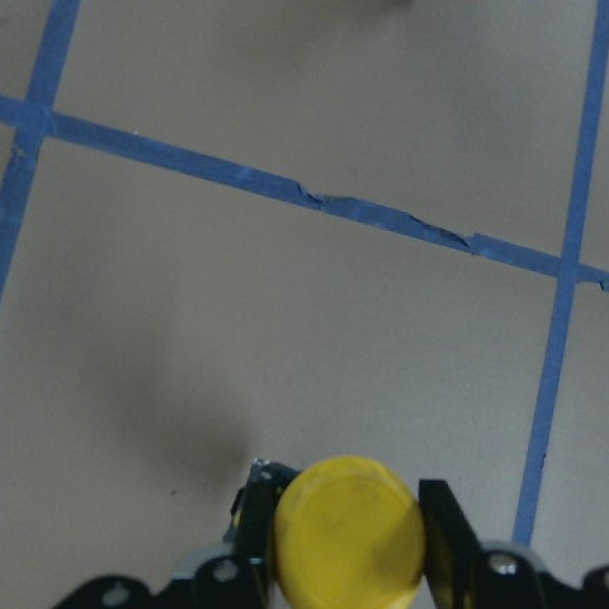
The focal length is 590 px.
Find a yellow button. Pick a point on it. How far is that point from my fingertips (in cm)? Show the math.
Where the fingertips would meet: at (345, 517), depth ≈ 16.0 cm
Yellow button: at (348, 523), depth ≈ 14.2 cm
Ahead = object depth - fingertip depth = 14.2 - 16.0 = -1.8 cm
Right of the fingertips ≈ -0.1 cm
Down from the fingertips ≈ -0.5 cm
Straight-line distance = √(ahead² + right² + down²) = √((-1.8)² + (-0.1)² + (-0.5)²) = 1.9 cm
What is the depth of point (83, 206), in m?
0.226
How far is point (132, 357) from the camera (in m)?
0.228
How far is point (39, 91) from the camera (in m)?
0.224
